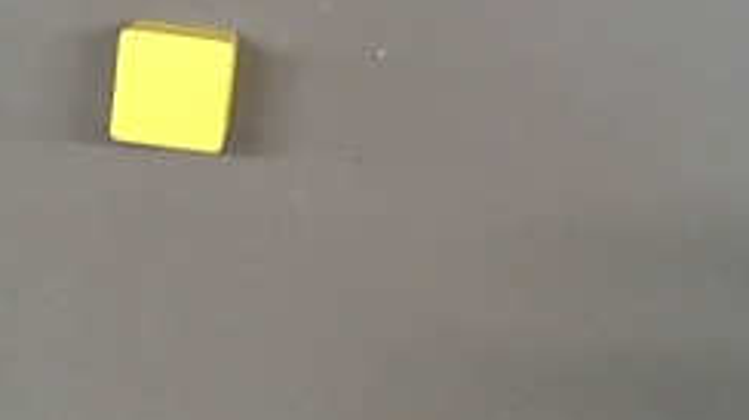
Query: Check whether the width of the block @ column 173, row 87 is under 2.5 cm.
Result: No
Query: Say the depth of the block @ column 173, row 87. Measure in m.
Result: I'd estimate 0.516 m.
